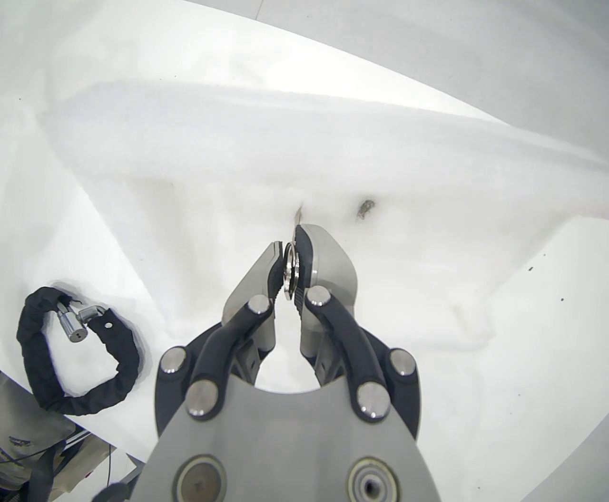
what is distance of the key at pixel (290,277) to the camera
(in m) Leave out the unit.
0.103
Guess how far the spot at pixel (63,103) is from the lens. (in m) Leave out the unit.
0.230
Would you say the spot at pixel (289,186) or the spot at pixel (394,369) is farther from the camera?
spot at pixel (289,186)
